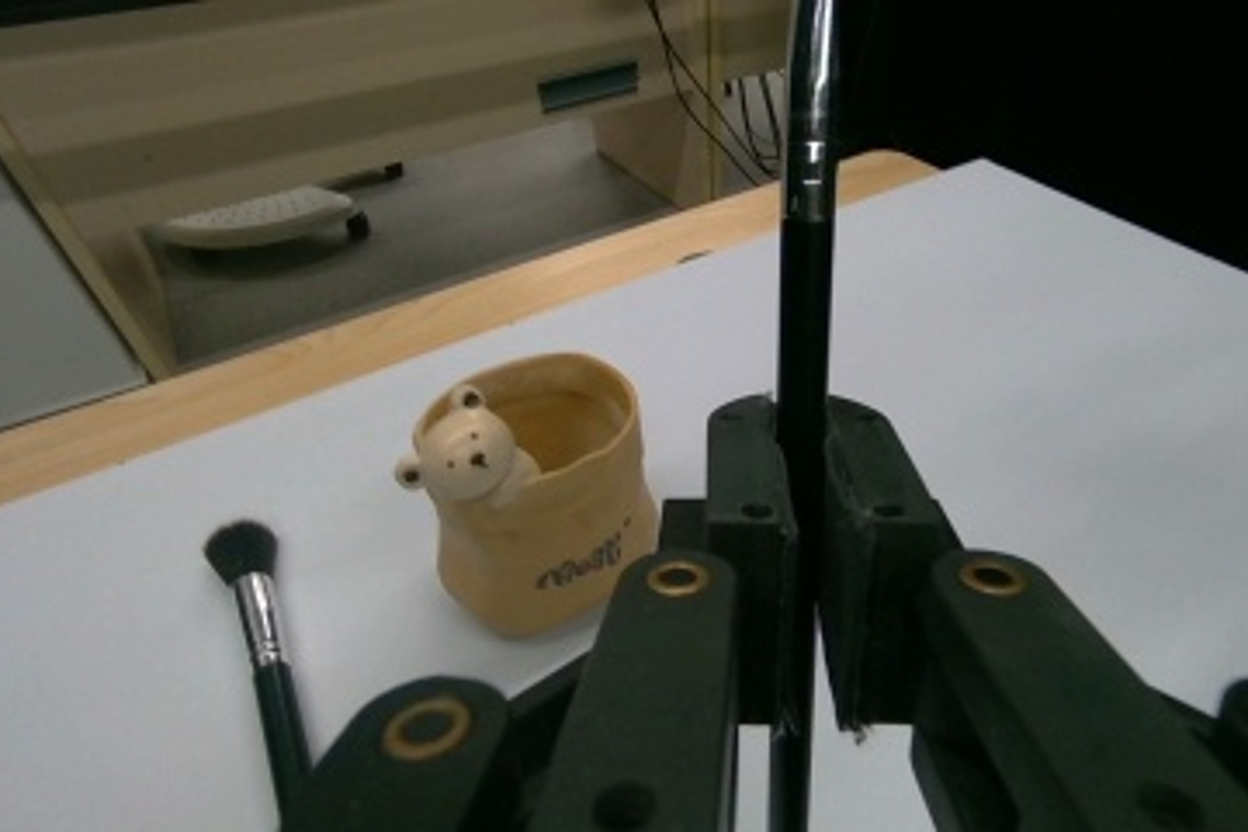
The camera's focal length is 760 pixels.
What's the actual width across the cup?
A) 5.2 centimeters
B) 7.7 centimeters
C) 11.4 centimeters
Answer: B)
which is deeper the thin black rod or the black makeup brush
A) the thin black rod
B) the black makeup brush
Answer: B)
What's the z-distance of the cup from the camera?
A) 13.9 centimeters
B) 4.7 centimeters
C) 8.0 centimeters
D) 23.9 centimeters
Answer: D)
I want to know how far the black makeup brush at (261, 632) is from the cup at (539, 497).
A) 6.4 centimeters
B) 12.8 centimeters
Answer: B)
